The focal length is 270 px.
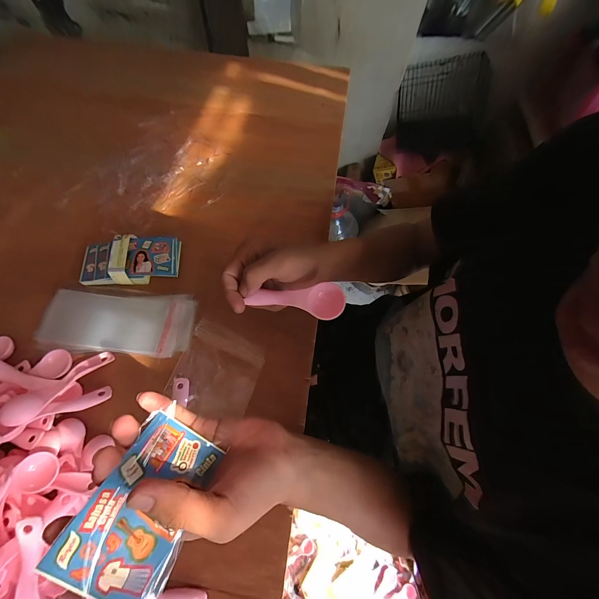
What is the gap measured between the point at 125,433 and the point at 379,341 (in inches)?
13.02

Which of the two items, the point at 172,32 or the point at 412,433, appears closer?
the point at 412,433

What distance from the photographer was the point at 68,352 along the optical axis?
0.359 metres

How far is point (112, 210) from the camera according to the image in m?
0.445

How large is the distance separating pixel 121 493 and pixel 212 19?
119.2 centimetres

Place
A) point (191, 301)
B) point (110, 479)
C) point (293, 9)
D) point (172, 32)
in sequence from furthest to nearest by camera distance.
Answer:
point (172, 32), point (293, 9), point (191, 301), point (110, 479)

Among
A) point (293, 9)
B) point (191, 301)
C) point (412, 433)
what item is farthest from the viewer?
point (293, 9)

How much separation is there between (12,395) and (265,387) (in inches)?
11.35

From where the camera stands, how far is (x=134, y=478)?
0.171m

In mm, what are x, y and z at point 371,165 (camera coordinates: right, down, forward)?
(281, -525, 1061)

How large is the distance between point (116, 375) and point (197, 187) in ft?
1.052

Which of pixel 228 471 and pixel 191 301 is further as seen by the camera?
pixel 191 301

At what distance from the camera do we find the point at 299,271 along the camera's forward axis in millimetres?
264

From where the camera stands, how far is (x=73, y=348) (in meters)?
0.363

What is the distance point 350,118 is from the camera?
3.005ft

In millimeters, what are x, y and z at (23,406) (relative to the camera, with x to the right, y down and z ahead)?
(-306, 118, 300)

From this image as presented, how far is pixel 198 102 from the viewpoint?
0.556 m

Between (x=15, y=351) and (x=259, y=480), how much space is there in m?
0.397

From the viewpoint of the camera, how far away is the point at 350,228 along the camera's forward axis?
1152 mm

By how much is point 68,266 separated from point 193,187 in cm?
23.0

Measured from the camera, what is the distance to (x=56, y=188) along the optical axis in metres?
0.472

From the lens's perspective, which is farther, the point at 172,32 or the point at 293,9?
the point at 172,32

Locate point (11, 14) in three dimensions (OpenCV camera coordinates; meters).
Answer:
(-1.151, -1.141, 1.081)
